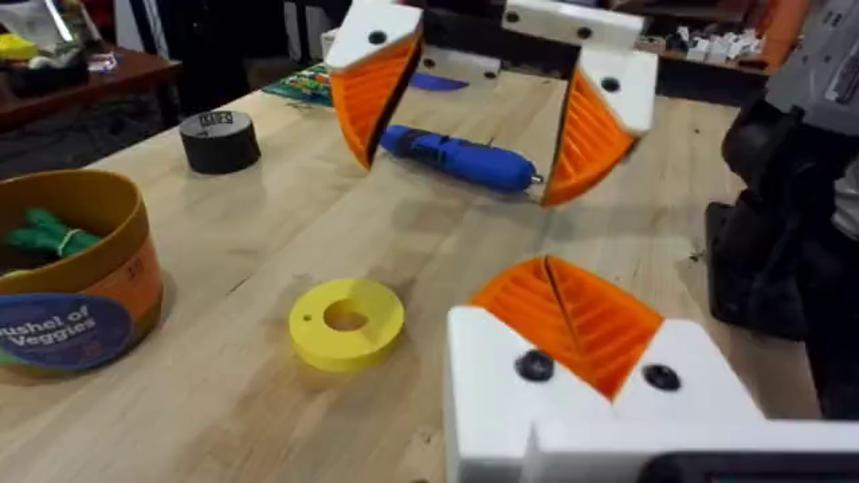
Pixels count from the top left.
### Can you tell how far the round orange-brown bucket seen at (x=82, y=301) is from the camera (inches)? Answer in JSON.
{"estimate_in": 12.2}

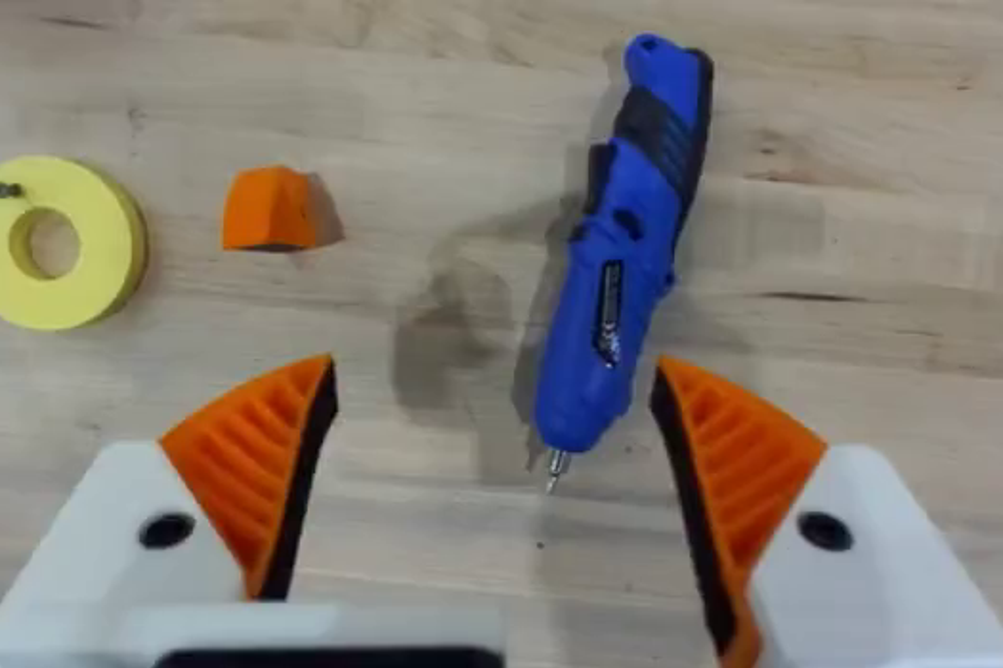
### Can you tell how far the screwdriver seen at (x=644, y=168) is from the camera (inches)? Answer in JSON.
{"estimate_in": 12.9}

